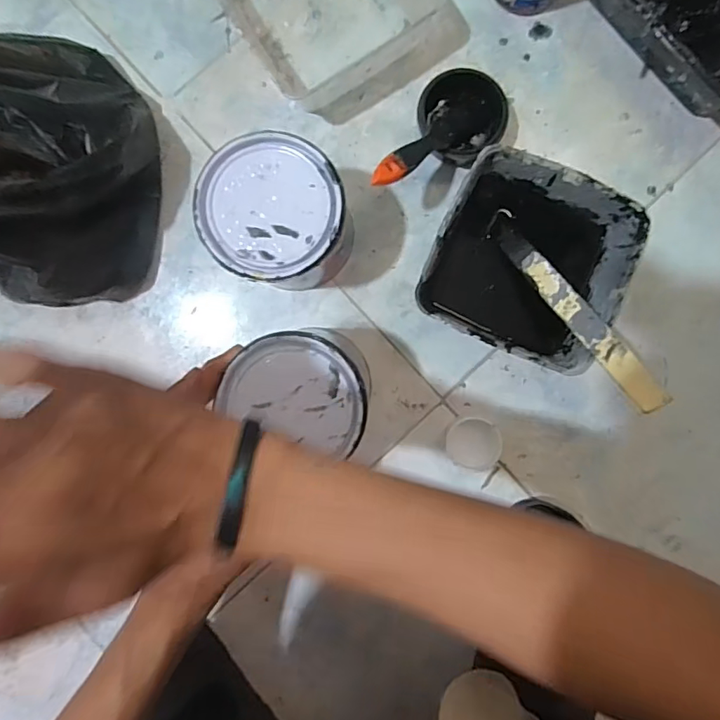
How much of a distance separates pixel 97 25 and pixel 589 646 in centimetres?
62.0

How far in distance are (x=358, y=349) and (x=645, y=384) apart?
0.247 meters

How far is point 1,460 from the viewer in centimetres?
19.9

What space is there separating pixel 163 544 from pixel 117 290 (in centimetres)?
31.1

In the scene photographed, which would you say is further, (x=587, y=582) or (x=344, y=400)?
(x=344, y=400)

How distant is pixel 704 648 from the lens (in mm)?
231

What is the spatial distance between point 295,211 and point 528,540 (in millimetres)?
260

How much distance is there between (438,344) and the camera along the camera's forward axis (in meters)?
0.502

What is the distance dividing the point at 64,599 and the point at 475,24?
21.24 inches

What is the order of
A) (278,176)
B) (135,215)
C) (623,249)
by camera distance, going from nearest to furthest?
(278,176) < (623,249) < (135,215)

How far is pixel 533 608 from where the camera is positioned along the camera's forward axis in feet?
0.771

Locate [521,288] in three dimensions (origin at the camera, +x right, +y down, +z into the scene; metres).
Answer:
(0.153, -0.070, 0.480)

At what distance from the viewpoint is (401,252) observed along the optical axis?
496 mm

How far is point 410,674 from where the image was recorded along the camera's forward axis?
552 millimetres

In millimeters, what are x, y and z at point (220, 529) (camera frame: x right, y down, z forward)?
(-62, 74, 250)

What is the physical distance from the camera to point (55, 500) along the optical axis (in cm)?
20.8

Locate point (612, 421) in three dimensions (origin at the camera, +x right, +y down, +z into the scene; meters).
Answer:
(0.243, 0.056, 0.497)

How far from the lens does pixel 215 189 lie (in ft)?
1.216

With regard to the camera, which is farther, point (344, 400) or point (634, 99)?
point (634, 99)

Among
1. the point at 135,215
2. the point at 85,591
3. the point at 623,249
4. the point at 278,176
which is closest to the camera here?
the point at 85,591

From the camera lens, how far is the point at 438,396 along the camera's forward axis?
50.5 cm

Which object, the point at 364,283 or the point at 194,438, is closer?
the point at 194,438

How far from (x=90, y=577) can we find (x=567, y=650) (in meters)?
0.198
